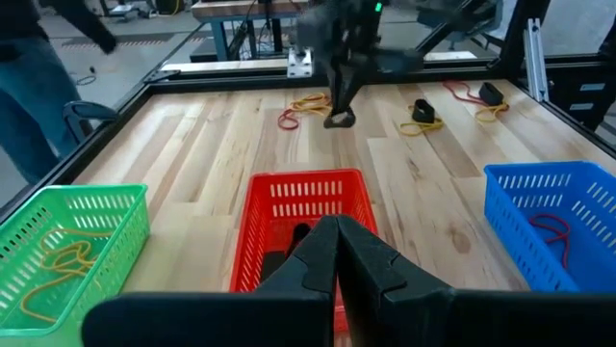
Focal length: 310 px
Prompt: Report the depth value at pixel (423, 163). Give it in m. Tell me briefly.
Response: Its depth is about 0.418 m.

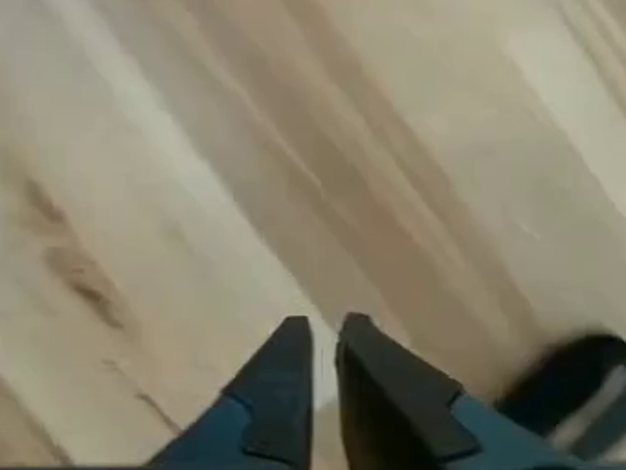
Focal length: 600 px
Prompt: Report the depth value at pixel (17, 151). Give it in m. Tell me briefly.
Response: Its depth is about 0.171 m.

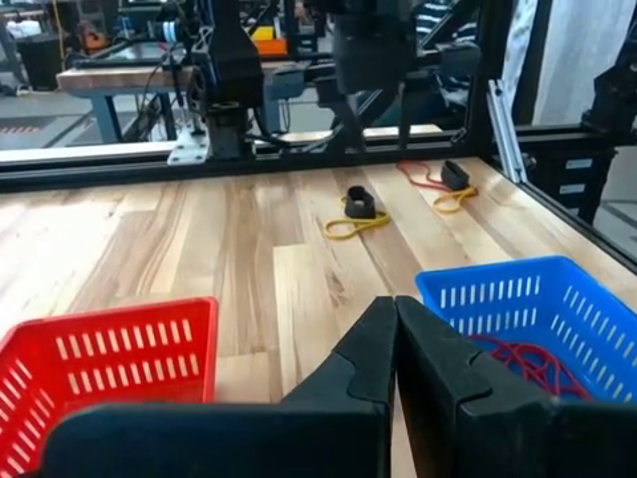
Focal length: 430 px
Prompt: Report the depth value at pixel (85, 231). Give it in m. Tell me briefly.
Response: Its depth is about 0.480 m.

